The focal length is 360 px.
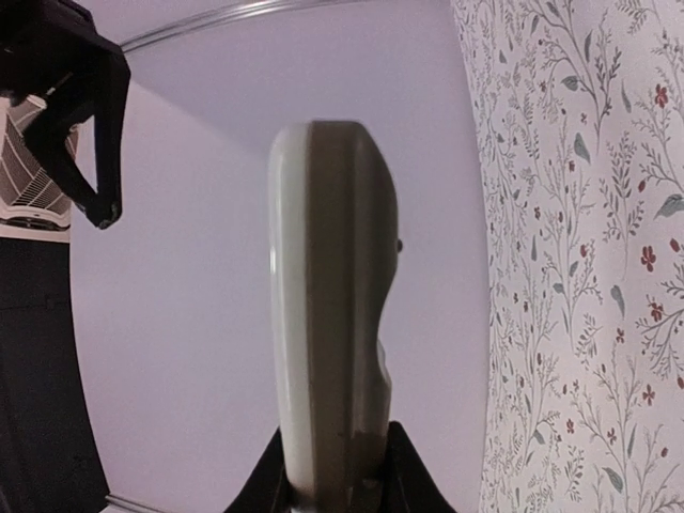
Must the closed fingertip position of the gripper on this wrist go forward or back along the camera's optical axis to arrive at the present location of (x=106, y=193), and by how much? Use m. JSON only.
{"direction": "forward", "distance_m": 0.045}

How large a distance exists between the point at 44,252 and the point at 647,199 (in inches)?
125.07

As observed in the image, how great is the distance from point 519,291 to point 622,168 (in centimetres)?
27.1

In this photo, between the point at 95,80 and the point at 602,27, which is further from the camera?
the point at 602,27

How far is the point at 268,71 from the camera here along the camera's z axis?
690 mm

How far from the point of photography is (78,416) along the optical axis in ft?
7.051

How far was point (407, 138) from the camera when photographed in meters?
0.643

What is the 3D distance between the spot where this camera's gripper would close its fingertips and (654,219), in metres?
0.228

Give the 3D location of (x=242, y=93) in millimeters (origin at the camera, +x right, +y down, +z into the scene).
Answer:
(-203, -330, 696)

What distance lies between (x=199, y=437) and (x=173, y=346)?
0.210m

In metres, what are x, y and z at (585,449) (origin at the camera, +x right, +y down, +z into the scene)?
(0.224, 0.180, 0.246)

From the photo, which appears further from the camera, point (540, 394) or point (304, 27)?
point (304, 27)

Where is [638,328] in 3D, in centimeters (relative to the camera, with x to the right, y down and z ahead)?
(20.8, 5.4, 19.1)

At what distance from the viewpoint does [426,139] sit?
63.8cm

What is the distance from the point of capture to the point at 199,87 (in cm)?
71.1

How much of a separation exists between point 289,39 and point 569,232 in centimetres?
67.0

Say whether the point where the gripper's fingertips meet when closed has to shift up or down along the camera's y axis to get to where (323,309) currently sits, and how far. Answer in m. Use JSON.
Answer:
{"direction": "up", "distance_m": 0.043}

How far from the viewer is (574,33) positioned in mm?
226

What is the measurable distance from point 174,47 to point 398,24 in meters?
0.528

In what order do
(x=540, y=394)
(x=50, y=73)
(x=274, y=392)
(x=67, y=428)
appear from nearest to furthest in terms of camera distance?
(x=50, y=73)
(x=540, y=394)
(x=274, y=392)
(x=67, y=428)

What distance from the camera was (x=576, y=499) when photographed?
0.242 metres

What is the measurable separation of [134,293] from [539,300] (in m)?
0.758

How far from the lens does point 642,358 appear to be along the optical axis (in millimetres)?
184

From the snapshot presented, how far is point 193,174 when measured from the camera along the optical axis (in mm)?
702

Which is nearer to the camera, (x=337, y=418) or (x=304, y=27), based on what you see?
(x=337, y=418)

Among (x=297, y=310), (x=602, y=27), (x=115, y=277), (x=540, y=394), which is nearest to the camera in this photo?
(x=297, y=310)

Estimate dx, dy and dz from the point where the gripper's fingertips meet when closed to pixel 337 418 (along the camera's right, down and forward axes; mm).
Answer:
(-1, -23, -35)
